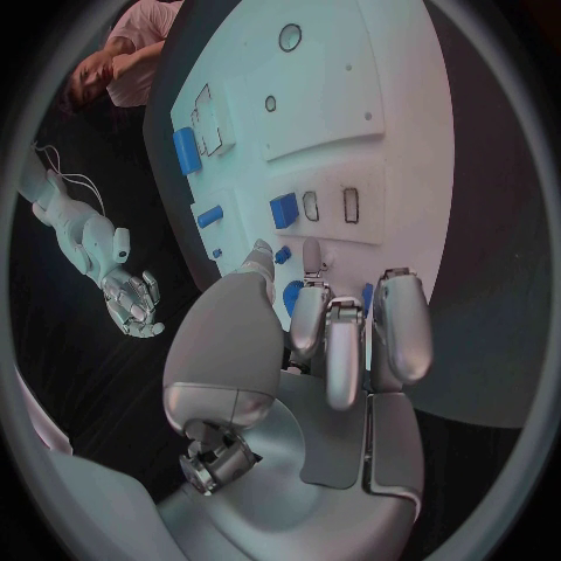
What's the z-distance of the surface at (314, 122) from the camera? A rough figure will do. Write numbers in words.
ten centimetres

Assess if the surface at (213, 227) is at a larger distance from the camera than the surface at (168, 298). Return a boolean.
false

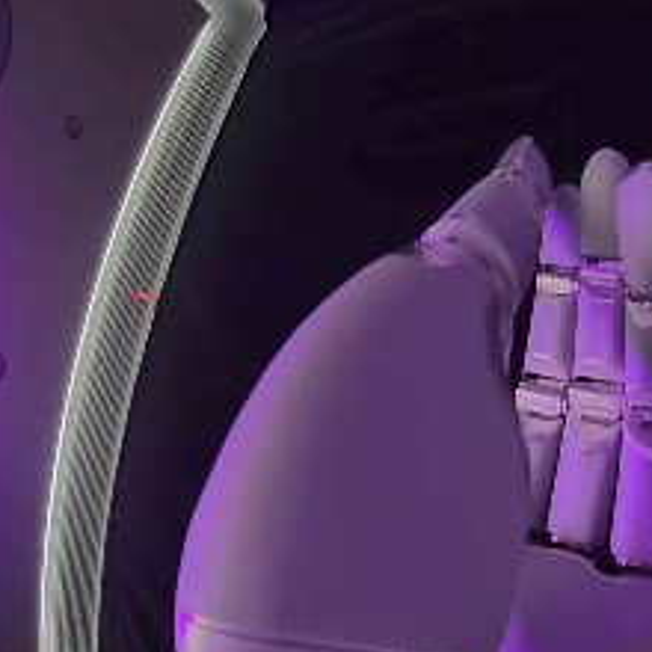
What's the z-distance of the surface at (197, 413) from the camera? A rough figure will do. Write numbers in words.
one hundred thirteen centimetres

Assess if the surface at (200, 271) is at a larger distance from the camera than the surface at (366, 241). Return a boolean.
true

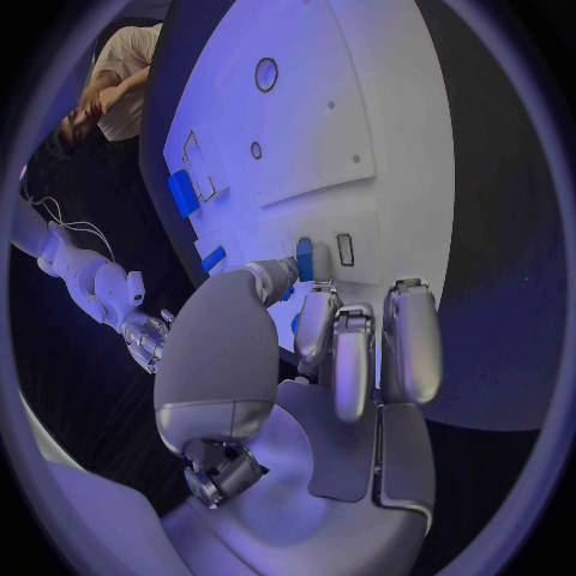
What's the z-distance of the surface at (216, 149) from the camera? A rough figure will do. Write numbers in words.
fifteen centimetres

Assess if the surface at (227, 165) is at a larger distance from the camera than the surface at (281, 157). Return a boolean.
true

